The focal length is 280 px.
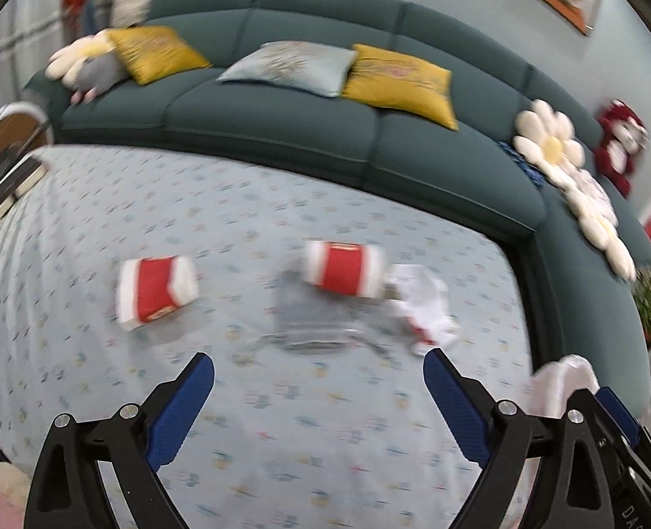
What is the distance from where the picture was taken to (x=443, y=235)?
43.5 centimetres

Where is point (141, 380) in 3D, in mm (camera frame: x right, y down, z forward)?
(-184, 116, 214)

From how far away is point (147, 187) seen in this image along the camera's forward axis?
0.37 meters

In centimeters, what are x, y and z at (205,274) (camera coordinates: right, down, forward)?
(-14.1, 1.2, 30.3)

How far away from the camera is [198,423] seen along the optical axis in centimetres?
20.6

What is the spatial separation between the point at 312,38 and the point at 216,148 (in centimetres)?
72.3

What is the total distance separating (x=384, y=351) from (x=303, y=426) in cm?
12.0

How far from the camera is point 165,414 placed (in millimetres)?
66

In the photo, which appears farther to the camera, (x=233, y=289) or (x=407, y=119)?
(x=407, y=119)

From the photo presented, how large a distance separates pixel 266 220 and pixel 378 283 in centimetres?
17.7

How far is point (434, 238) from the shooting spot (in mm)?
423

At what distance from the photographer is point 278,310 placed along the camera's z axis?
297 millimetres

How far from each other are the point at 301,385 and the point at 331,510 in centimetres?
13.4

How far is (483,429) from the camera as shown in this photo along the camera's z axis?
2.42 inches

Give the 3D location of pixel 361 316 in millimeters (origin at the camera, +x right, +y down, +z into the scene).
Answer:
(42, 59, 313)

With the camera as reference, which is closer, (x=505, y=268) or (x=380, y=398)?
(x=380, y=398)

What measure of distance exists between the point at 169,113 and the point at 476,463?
1129mm

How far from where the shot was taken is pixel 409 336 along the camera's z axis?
1.011ft

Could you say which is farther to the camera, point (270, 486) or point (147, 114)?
point (147, 114)

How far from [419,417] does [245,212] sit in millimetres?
343

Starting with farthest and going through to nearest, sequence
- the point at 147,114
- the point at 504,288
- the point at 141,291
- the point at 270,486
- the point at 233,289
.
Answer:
the point at 147,114
the point at 504,288
the point at 233,289
the point at 141,291
the point at 270,486

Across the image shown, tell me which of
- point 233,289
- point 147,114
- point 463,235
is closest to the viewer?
point 233,289

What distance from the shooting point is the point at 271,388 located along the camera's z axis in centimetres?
24.5
